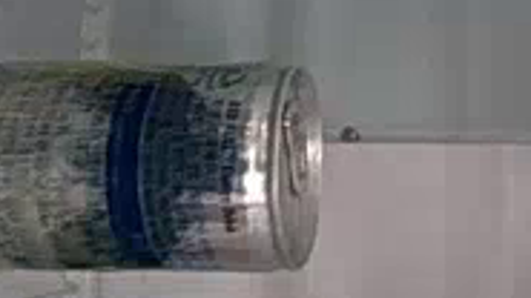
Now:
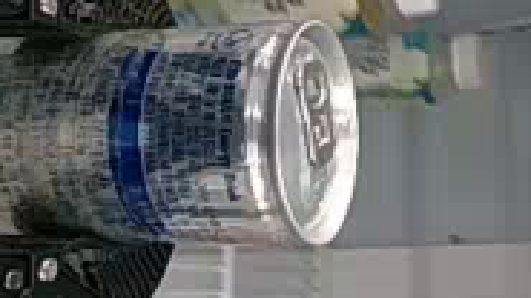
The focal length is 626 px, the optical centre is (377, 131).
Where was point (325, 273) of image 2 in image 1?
hidden
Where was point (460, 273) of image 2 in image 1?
[363, 195]
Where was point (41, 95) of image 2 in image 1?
moved
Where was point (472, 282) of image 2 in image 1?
[384, 211]
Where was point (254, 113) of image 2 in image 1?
moved
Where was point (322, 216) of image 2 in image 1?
moved
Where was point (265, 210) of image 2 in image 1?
moved
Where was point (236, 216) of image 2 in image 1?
moved
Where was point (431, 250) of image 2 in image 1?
hidden
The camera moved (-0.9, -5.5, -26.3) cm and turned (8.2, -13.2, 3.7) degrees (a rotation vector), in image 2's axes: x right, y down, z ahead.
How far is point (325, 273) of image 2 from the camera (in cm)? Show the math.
In image 1: hidden, so can't triangulate
Depth by eye ≈ 59.0 cm
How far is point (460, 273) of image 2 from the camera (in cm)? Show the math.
In image 1: (363, 195)
Lens distortion: small
With the camera's turn undone = (363, 195) rotated by (-8.2, 13.2, -3.7) degrees = (518, 286)
Shift in x = 518 - 460 = 58 px
Pixels from centre = 518 - 377 = 141 px
Depth = (focal length * move right - pixels from centre * move ahead) / shift = (626 * (-0.9) - 141 * (-26.3)) / 58 = (-563.4 - (-3708.3)) / 58 = 3144.9 / 58 = 54.2 cm
